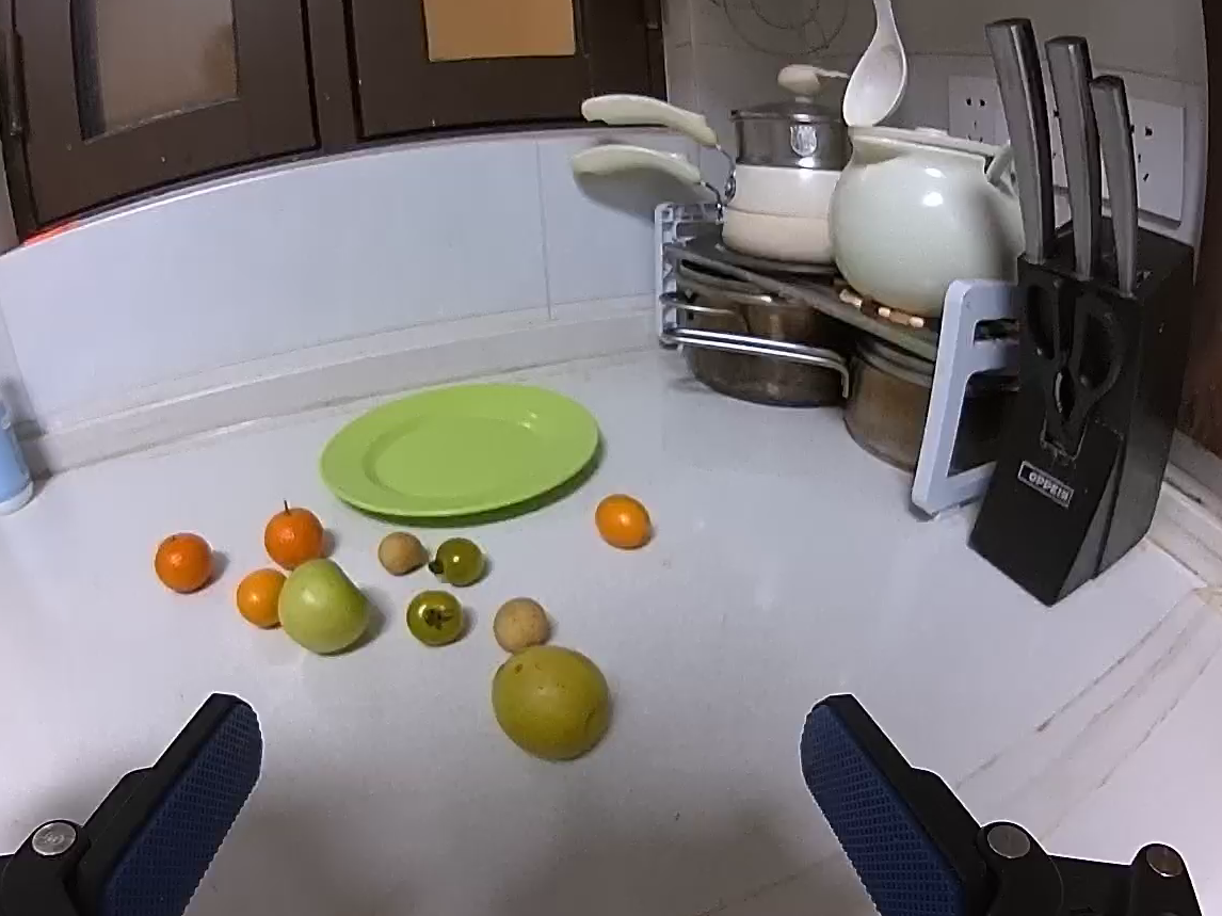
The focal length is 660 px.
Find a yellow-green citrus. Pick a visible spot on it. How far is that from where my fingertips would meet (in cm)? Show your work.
Where the fingertips would meet: at (538, 682), depth ≈ 12.9 cm
Yellow-green citrus: at (550, 703), depth ≈ 25.4 cm
Forward = object depth − fingertip depth = 25.4 − 12.9 = 12.5 cm
Right of the fingertips ≈ 0.6 cm
Down from the fingertips ≈ 4.4 cm
Total distance = √(forward² + right² + down²) = √(12.5² + 0.6² + 4.4²) = 13.3 cm
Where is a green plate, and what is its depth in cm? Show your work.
Position in the image: (462, 450)
Edge pixels: (319, 466), (601, 442)
Apparent span = √((601 − 319)² + (466 − 442)²) = 283 px
Physical span ≈ 21.9 cm
Distance = focal length × physical span ÷ apparent span = 660 × 21.9 ÷ 283 = 51.1 cm
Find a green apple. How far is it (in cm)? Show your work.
Position in the image: (323, 607)
Edge pixels: (288, 576), (357, 644)
Apparent span = √((357 − 288)² + (644 − 576)²) = 97 px
Physical span ≈ 5.1 cm
Distance = focal length × physical span ÷ apparent span = 660 × 5.1 ÷ 97 = 34.7 cm
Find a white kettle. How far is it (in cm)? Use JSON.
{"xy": [918, 226], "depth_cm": 34.1}
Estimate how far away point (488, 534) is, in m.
0.432
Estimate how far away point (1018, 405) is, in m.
0.320
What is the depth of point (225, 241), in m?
0.553
